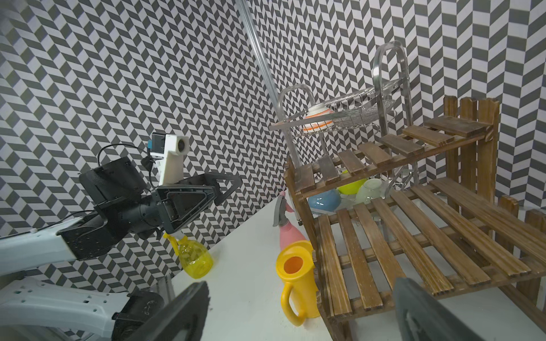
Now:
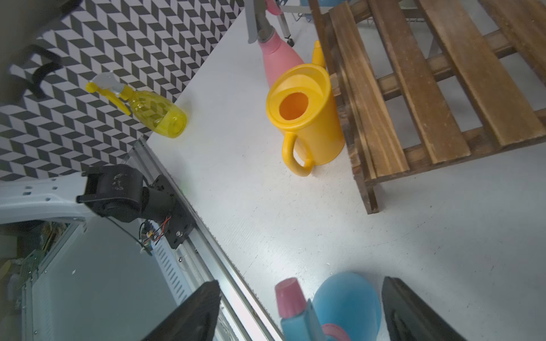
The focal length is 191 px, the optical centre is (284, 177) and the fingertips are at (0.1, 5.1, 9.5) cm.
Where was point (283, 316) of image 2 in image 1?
out of view
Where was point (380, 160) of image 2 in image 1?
[336, 304]
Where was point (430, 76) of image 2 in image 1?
[364, 258]
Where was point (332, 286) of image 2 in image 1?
out of view
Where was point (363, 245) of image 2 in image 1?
out of view
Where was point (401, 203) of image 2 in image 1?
out of view
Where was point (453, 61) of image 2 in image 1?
[374, 252]
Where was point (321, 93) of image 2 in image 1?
[311, 259]
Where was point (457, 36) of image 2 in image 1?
[375, 240]
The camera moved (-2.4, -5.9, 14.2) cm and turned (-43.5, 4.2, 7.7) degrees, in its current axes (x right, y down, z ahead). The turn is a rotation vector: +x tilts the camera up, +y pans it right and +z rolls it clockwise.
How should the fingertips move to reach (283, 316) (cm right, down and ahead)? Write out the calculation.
In image 1: out of view, so can't triangulate
Depth: about 9.7 cm
Right of the camera: about -0.1 cm
Down from the camera: about 6.6 cm
Offset = (right, down, depth) - fingertips = (-0.1, 6.6, 9.7) - (0.1, 5.1, 9.5) = (-0.2, 1.5, 0.2) cm
Between the fingers? maybe
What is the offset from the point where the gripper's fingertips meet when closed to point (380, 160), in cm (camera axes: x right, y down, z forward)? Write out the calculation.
In image 1: (336, 304)
Lens distortion: small
Corrected for the turn = (336, 304) rotated by (43.5, -4.2, -7.7) degrees = (319, 138)
Disparity in x = 319 - 380 = -61 px
Pixels from centre = 319 - 284 = 35 px
Depth = (focal length * move right - pixels from centre * move ahead) / disparity = (191 * (-2.4) - 35 * 14.2) / (-61) = (-458.4 - 497) / (-61) = -955.4 / (-61) = 15.7 cm
Right of the camera = (x - centre x) * depth / focal length = (380 - 284) * 15.7 / 191 = 7.9 cm
Down from the camera = (y - centre y) * depth / focal length = (160 - 177) * 15.7 / 191 = -1.4 cm
Offset = (right, down, depth) - fingertips = (7.9, -1.4, 15.7) - (0.1, 5.1, 9.5) = (7.8, -6.5, 6.2) cm
Between the fingers? no
